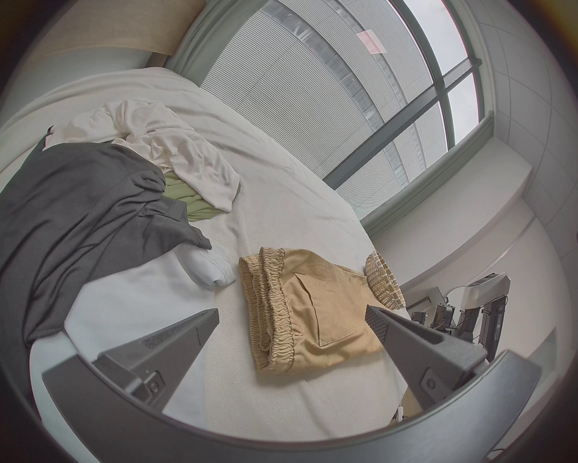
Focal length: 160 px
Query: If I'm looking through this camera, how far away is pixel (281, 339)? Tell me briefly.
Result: Maybe 15.0 centimeters.
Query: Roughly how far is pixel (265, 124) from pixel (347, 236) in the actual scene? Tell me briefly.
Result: Approximately 97.1 centimeters.
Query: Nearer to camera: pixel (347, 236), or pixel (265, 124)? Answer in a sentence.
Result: It looks like pixel (347, 236) is nearer.
